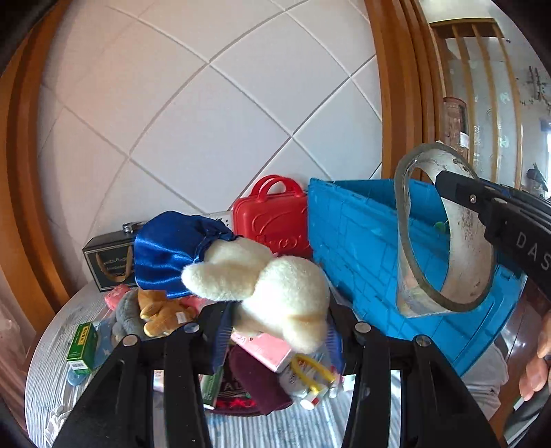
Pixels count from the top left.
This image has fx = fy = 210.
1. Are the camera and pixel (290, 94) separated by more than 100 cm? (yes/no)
no
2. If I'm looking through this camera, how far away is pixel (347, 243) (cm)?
Approximately 42.1 cm.
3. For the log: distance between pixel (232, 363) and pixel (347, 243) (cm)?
32.4 cm or so.
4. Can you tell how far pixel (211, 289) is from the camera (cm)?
Close to 8.2 cm.
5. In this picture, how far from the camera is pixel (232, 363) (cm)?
Roughly 32.2 cm.
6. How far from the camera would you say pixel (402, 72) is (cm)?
Depth: 63.3 cm.
